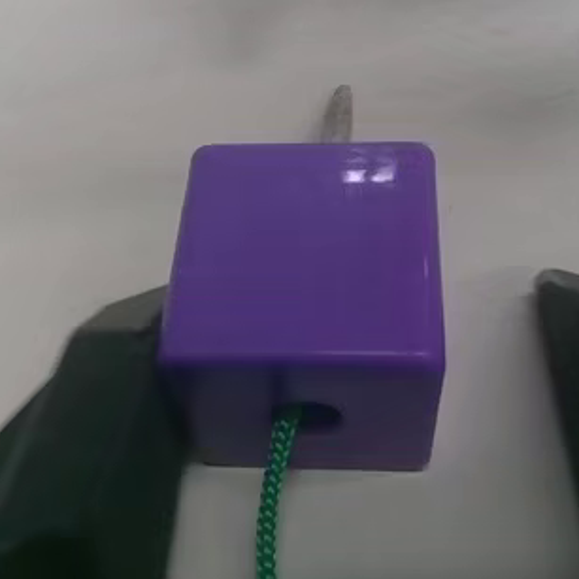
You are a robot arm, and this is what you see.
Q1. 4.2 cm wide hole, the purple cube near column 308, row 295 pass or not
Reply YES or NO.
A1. YES

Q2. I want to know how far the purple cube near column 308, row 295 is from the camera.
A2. The depth is 7.6 cm.

